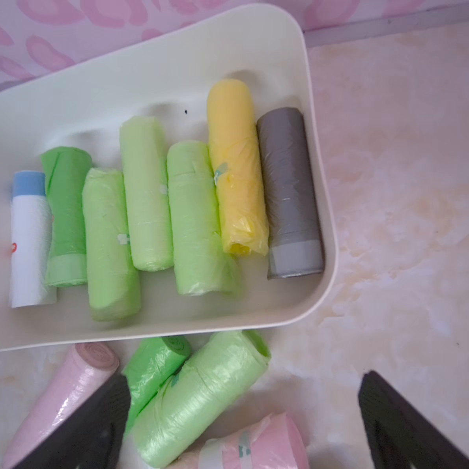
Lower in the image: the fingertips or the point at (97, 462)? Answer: The point at (97, 462).
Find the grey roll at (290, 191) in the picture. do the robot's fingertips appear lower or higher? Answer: Lower.
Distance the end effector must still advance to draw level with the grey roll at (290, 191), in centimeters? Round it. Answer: 17 centimeters.
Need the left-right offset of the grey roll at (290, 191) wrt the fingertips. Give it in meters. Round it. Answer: Right 0.04 meters.
